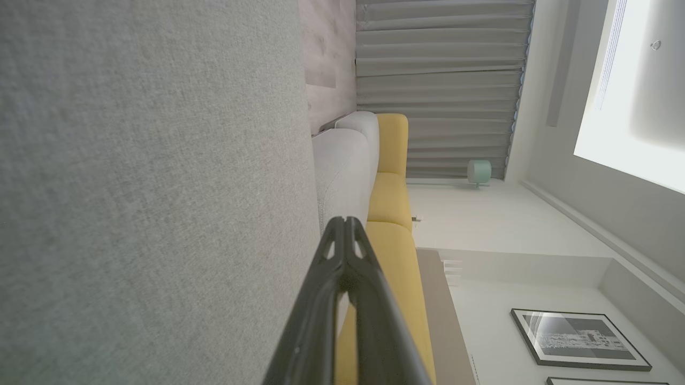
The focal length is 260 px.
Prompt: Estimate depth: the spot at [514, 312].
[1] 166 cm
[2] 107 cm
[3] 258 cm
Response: 1

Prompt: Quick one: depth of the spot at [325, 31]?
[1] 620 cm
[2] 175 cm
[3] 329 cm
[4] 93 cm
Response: 2

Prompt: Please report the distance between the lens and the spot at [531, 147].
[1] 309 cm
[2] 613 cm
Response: 1

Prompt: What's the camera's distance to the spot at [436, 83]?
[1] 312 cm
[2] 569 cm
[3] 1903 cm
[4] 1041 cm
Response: 1

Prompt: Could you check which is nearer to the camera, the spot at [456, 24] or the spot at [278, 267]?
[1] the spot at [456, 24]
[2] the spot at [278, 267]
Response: 2

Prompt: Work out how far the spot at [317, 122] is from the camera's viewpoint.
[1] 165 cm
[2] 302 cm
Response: 1

